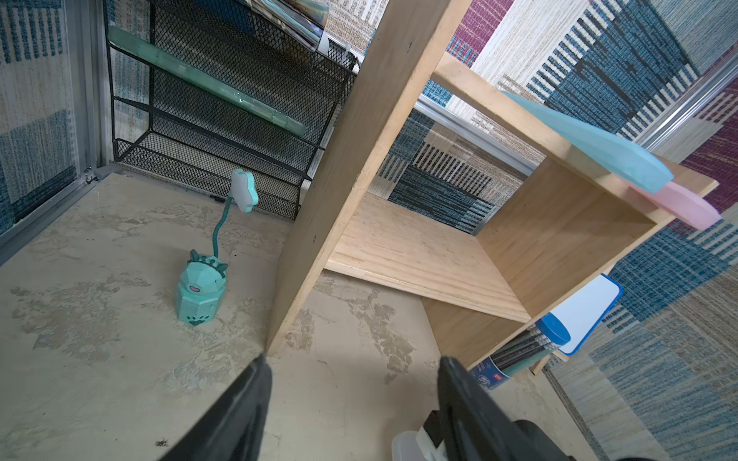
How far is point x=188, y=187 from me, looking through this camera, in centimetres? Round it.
59
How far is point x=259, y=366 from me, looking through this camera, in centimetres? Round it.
9
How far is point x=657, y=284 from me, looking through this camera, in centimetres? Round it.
62
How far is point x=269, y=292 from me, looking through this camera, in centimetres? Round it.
49
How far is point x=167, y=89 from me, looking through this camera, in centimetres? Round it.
49
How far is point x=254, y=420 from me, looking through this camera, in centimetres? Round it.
8
